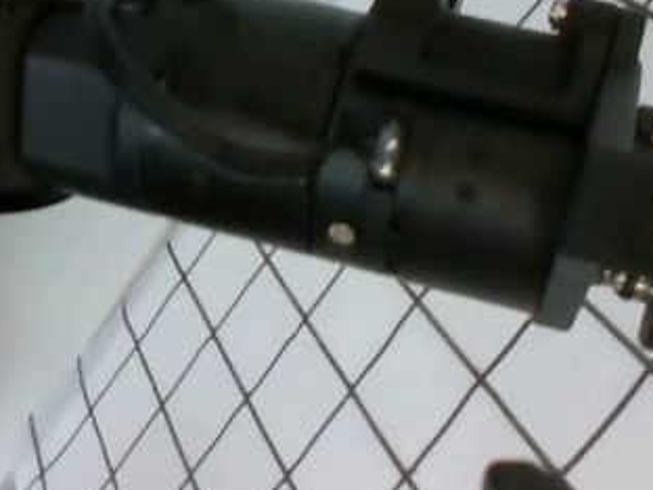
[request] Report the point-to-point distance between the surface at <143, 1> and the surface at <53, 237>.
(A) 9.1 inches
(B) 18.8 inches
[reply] B
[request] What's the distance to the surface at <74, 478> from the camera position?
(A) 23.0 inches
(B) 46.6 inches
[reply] A
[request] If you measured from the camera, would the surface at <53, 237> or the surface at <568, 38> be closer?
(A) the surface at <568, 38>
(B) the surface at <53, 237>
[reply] A
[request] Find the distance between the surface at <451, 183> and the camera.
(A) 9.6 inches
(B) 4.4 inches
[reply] A
